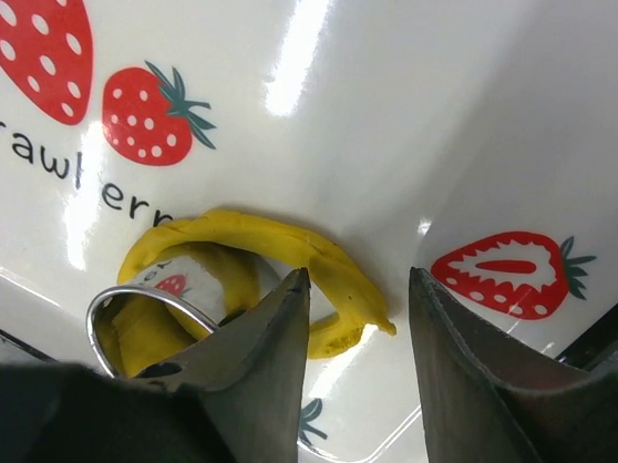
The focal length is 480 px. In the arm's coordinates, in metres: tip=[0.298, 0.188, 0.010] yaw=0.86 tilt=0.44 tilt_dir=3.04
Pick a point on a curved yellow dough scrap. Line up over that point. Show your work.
Curved yellow dough scrap: at (251, 233)
Spot straight below the gripper: (365, 269)
Gap right in the image: about -0.038 m
Gap up in the image: about 0.009 m
Image right, in the arm's axes = (cos(yaw), sin(yaw)) = (cos(0.86), sin(0.86)) = (0.652, 0.758)
Image up, in the arm's axes = (-sin(yaw), cos(yaw)) = (-0.758, 0.652)
Move = gap right * image right + gap up * image up = -0.038 * (0.652, 0.758) + 0.009 * (-0.758, 0.652) = (-0.032, -0.023) m
New position = tip + move = (0.298, 0.188) + (-0.032, -0.023) = (0.266, 0.165) m
Length of the move = sqrt((-0.032)^2 + (-0.023)^2) = 0.039 m
Lined up to begin with (within 0.02 m)? 0.039 >= 0.02, so no
